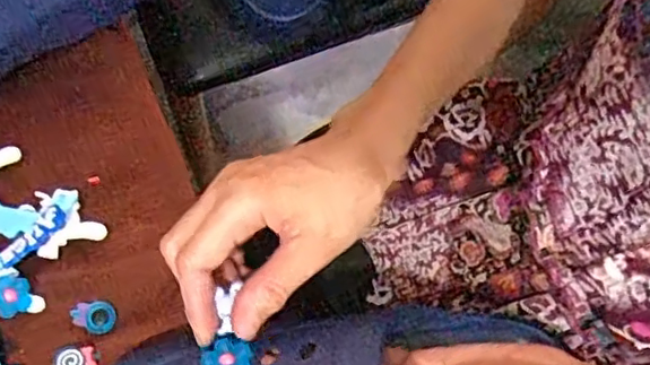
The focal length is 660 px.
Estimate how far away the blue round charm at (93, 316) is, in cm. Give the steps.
Endpoints: (69, 316), (117, 316)
True size ≈ 2.8 cm
Size in pixels = 117 - 69 = 48 px
Depth = focal length × true size / size in pixels = 660 × 2.8 / 48 = 38.5 cm
